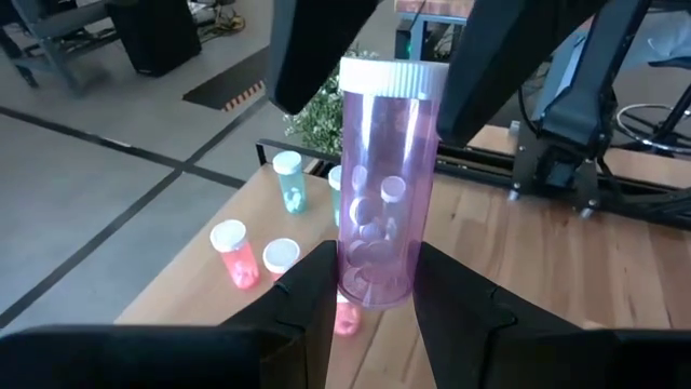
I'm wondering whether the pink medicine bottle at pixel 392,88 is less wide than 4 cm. yes
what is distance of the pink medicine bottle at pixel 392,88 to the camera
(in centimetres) 8.0
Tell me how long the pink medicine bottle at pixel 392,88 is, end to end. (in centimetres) 6.5
